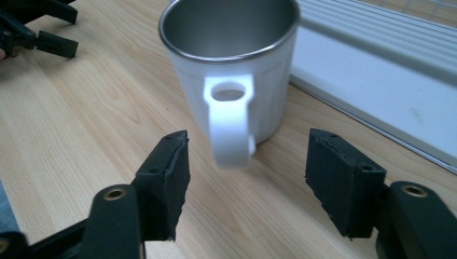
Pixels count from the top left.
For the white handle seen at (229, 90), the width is 0.8 inches.
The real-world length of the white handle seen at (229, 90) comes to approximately 2.0 inches.
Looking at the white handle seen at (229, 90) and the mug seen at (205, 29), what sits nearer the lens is the white handle.
